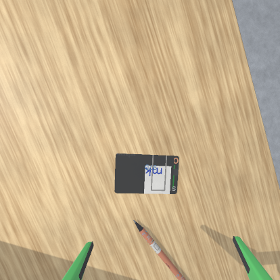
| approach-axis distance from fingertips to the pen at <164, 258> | 6.7 centimetres |
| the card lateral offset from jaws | Left: 1.9 centimetres |
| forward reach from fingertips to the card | 11.1 centimetres |
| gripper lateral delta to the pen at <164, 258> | Right: 0.5 centimetres |
